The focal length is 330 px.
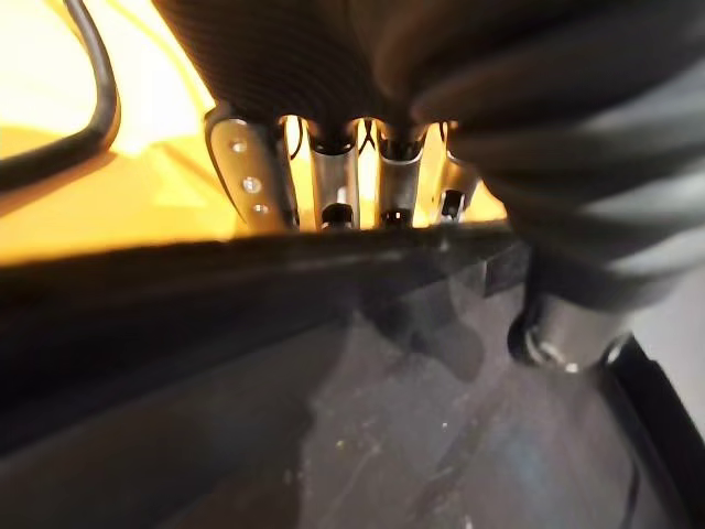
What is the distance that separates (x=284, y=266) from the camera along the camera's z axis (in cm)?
8.5

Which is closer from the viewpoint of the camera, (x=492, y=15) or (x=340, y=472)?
(x=492, y=15)

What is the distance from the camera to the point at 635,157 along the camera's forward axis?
0.129 ft

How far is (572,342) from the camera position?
6.8 cm

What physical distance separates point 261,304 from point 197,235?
5.8 cm

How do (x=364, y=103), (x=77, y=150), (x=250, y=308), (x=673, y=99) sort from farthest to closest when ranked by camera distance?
(x=77, y=150), (x=250, y=308), (x=364, y=103), (x=673, y=99)

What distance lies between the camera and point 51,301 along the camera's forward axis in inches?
2.45

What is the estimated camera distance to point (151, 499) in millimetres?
80

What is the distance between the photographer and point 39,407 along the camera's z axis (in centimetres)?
6.9

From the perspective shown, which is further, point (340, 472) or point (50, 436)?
point (340, 472)

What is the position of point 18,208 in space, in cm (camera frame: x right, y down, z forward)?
(-9.5, -1.8, 9.1)

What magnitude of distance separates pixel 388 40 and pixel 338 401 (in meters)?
0.10

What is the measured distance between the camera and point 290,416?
0.341ft

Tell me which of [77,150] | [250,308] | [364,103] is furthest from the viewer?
[77,150]

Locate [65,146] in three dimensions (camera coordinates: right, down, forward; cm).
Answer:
(-9.8, -4.3, 11.0)

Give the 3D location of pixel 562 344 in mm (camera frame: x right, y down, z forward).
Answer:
(42, 14, 70)

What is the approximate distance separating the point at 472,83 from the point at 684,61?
22mm

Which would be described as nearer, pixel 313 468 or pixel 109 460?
pixel 109 460

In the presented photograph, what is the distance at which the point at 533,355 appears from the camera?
0.246ft

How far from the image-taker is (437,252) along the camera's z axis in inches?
4.27

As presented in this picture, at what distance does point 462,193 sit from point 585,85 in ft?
0.23

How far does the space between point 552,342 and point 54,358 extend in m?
0.10

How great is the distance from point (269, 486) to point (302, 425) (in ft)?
0.06
